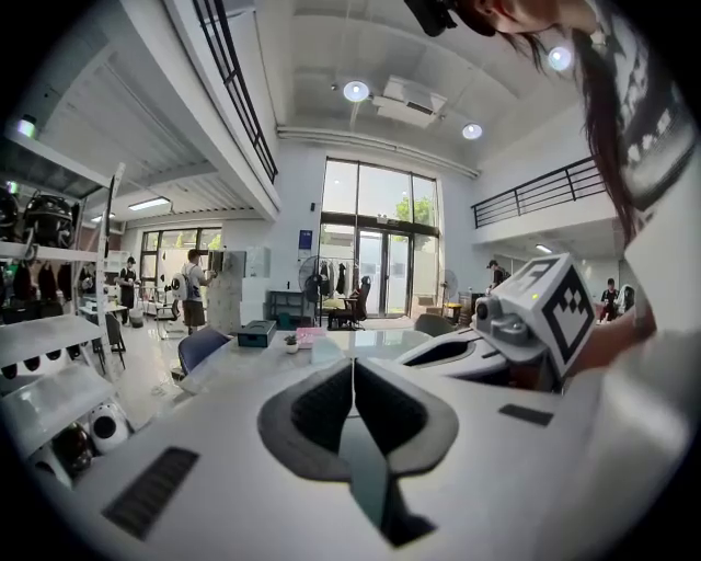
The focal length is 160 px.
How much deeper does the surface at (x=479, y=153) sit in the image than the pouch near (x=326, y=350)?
2.89 meters.
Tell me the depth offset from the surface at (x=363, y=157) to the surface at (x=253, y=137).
-1.73 meters.
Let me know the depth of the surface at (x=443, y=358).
0.15 meters.
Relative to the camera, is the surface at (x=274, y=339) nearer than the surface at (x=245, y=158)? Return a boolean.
True
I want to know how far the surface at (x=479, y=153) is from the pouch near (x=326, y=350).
6.42 meters.
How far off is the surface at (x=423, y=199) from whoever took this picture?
4.29 meters.
